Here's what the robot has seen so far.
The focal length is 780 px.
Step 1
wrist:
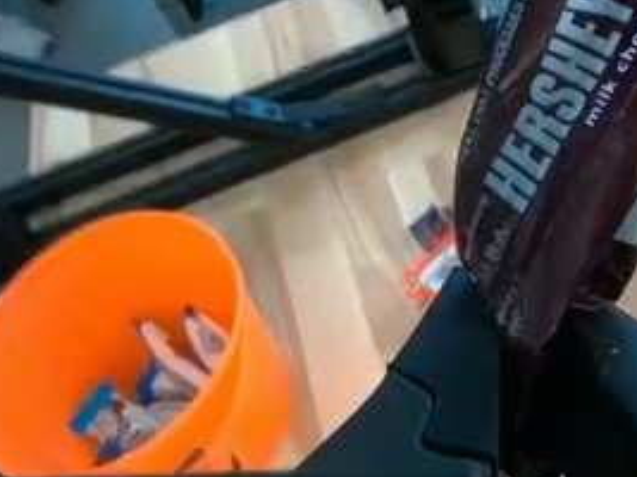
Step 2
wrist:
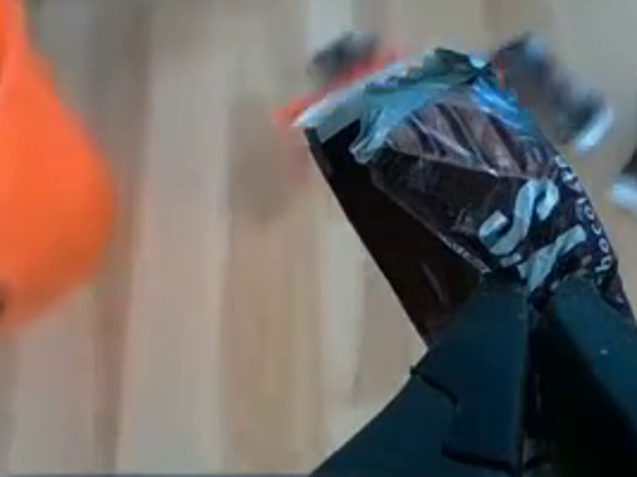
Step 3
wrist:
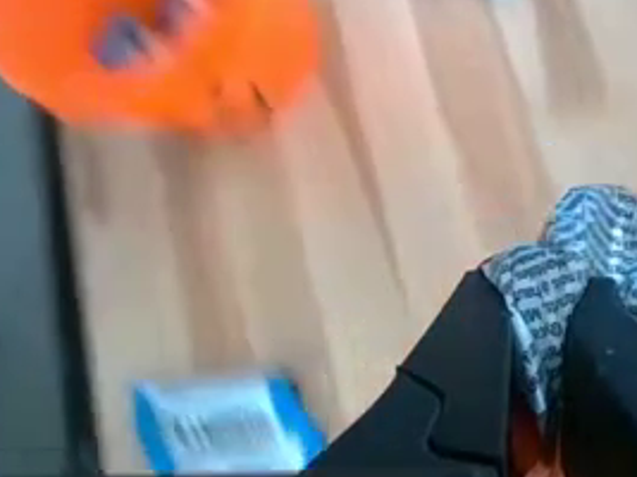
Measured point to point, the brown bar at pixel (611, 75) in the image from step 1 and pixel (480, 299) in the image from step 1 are 32 millimetres apart.
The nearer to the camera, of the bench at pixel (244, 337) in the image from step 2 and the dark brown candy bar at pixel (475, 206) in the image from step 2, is the dark brown candy bar.
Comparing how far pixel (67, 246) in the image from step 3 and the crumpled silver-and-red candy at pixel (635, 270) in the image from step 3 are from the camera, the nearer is the crumpled silver-and-red candy at pixel (635, 270) in the image from step 3.
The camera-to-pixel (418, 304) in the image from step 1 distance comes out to 491 millimetres.
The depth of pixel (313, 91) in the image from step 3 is 442 millimetres.
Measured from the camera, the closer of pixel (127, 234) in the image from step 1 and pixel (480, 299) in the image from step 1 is pixel (480, 299) in the image from step 1.
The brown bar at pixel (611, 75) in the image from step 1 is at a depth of 76 millimetres.
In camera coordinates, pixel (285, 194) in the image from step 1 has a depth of 580 millimetres.
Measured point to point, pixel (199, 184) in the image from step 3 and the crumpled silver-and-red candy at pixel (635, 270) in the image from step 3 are 382 millimetres apart.
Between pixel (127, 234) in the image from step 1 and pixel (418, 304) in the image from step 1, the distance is 175 millimetres.
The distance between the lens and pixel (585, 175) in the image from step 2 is 344 millimetres.
